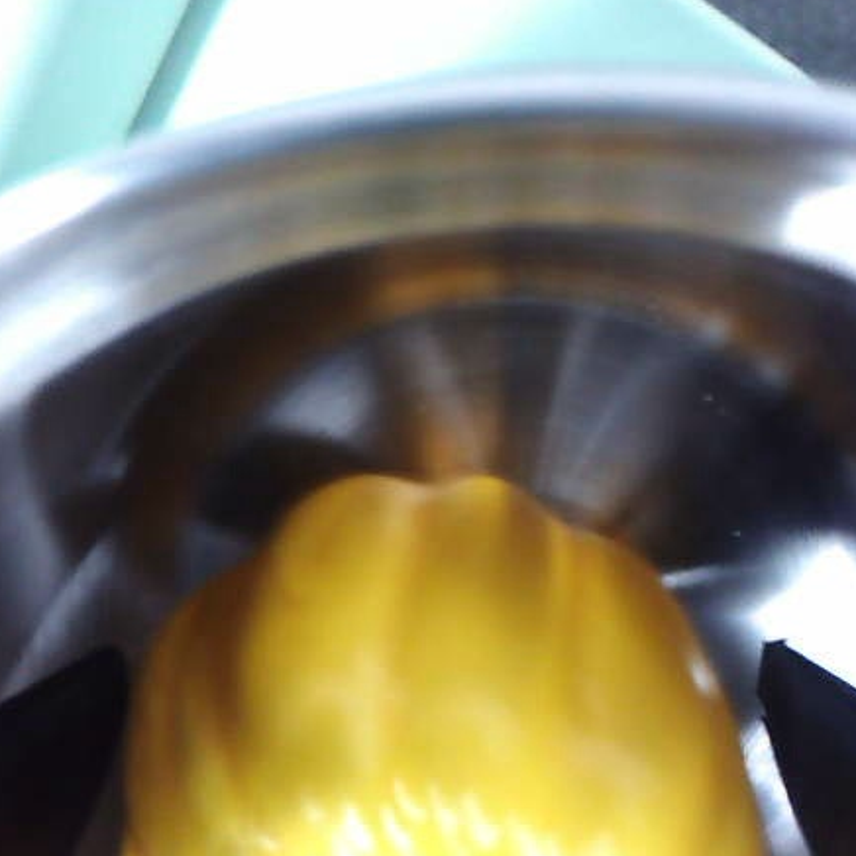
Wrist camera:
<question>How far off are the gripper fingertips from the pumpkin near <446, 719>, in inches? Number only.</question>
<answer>1.1</answer>
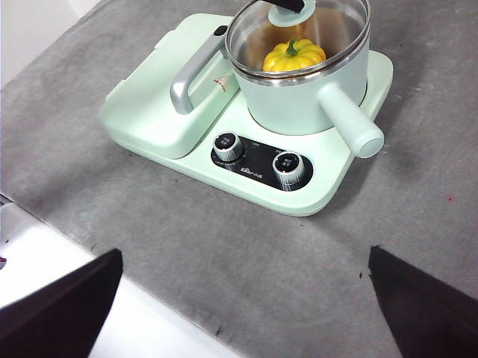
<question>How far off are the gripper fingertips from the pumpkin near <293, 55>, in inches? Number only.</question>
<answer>13.6</answer>
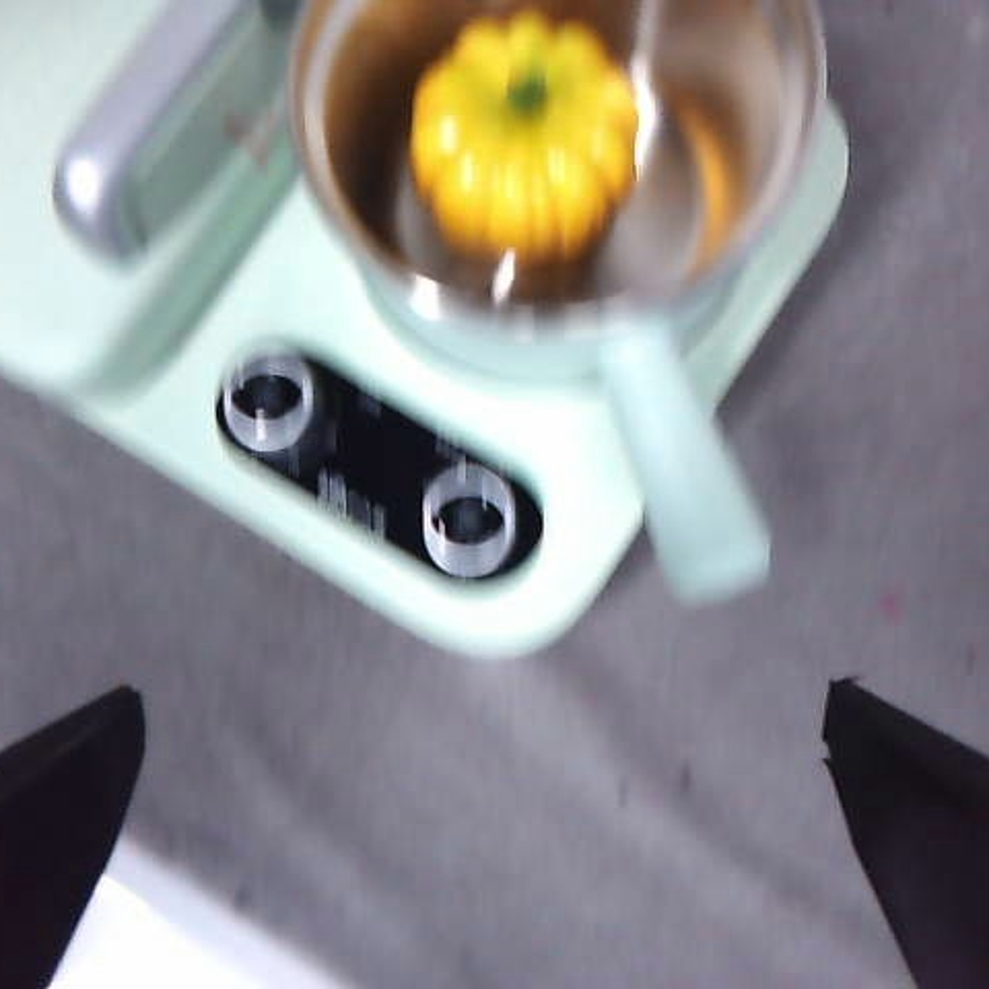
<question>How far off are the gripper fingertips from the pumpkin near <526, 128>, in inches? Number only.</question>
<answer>9.3</answer>
